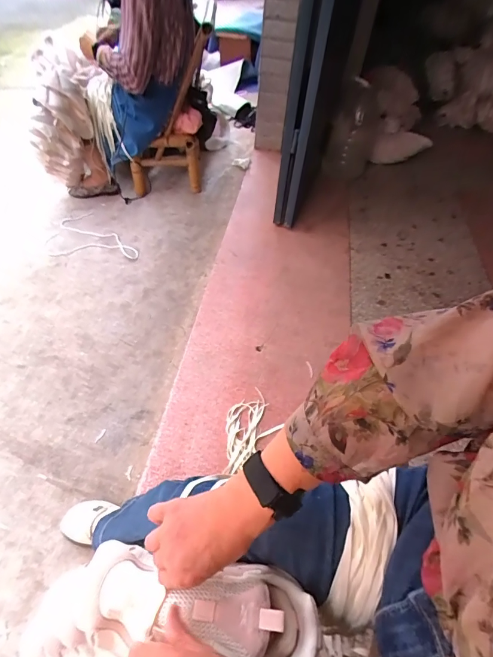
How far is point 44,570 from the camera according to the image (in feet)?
2.435

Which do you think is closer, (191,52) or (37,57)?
(191,52)

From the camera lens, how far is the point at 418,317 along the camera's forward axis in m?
0.295

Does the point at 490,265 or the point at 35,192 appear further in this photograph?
the point at 35,192

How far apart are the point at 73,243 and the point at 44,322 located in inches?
16.59

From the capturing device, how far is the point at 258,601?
34.4cm

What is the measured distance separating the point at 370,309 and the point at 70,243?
3.931 ft

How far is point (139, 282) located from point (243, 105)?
1.770 m

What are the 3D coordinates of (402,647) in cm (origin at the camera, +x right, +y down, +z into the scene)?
(12.2, 24.8, 27.4)

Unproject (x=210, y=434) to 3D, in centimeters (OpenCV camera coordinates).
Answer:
(-9.3, 27.7, 91.8)

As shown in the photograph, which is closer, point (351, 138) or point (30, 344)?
point (30, 344)

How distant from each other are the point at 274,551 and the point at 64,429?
74.8 cm

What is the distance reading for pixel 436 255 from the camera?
147.4 centimetres

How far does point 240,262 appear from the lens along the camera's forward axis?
1348 millimetres

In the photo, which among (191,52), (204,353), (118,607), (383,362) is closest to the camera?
(383,362)

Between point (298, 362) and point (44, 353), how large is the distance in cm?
78.5

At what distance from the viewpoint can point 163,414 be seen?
0.946 m

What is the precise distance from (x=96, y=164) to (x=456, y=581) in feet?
5.852

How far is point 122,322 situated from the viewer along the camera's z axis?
116.5 centimetres

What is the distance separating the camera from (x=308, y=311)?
1198 millimetres

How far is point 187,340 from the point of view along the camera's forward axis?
1.108 metres

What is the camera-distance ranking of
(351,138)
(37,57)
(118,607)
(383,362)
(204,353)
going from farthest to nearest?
(351,138), (37,57), (204,353), (118,607), (383,362)

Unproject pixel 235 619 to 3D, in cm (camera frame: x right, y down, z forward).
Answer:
(-1.0, 27.2, 32.9)
